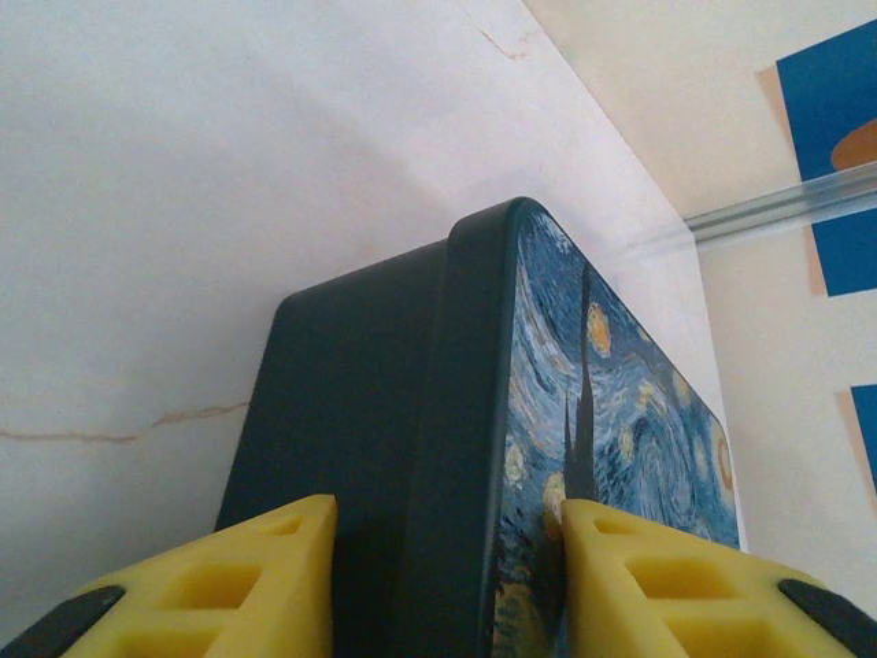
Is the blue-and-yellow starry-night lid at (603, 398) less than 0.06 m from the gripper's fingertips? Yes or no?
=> yes
